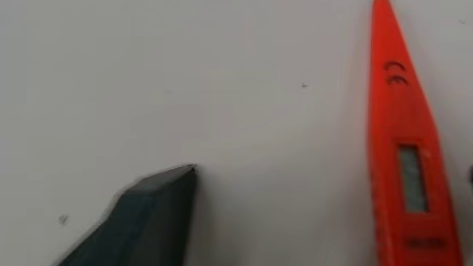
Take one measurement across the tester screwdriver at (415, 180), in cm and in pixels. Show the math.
Physical size ≈ 1.7 cm
Edge pixels: (370, 186), (445, 177)
Size in the image = √((445 − 370)² + (186 − 177)²) = 76 px
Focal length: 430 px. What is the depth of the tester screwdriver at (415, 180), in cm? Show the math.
Depth = focal length × physical size ÷ size in the image = 430 × 1.7 ÷ 76 = 9.6 cm
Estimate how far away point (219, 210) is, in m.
0.102
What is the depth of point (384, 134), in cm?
9.8
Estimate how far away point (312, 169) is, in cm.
10.7
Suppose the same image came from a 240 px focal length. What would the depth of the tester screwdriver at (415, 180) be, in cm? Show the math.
Depth = focal length × physical size ÷ size in the image = 240 × 1.7 ÷ 76 = 5.4 cm
